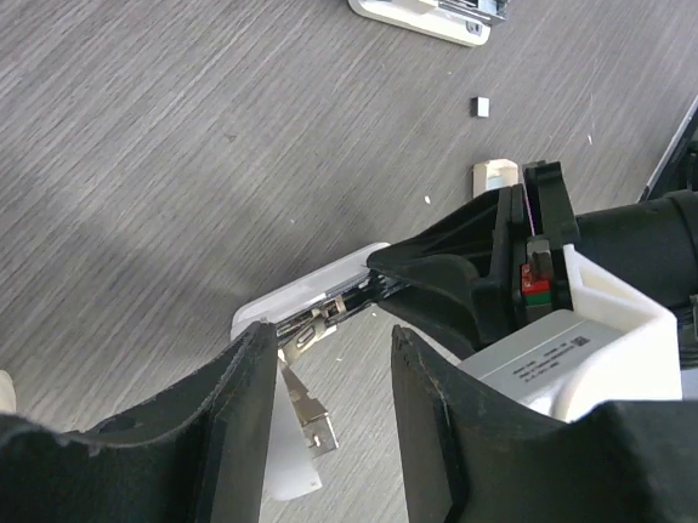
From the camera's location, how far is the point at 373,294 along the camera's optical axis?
25.4 centimetres

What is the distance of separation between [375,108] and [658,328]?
21.3cm

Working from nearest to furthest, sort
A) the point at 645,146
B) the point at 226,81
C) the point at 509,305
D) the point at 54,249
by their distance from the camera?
1. the point at 509,305
2. the point at 54,249
3. the point at 226,81
4. the point at 645,146

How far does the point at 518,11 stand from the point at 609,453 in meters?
0.369

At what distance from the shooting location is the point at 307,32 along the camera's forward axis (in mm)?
250

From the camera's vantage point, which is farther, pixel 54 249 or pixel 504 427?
pixel 54 249

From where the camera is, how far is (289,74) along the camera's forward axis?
9.69 inches

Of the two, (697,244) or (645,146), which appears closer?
(697,244)

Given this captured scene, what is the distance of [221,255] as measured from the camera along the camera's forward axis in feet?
0.767

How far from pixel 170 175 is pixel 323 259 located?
91mm

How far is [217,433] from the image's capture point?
0.075 m

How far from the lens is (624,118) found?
42.3 cm

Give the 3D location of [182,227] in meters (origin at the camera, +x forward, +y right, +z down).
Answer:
(0.223, -0.078, -0.016)

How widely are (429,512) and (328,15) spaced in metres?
0.247

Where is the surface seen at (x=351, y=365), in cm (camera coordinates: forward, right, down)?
(28.2, 0.1, 6.2)

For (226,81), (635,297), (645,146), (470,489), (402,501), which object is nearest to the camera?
(470,489)

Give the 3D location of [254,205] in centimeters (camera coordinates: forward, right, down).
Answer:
(24.1, -4.8, -2.8)

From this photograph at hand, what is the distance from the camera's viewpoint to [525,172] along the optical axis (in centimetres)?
20.9

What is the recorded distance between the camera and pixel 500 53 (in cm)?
33.0

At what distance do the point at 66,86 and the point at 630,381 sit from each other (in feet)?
0.720

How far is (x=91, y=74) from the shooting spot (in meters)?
0.198

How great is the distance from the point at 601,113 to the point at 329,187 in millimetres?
275

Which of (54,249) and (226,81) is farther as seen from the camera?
(226,81)
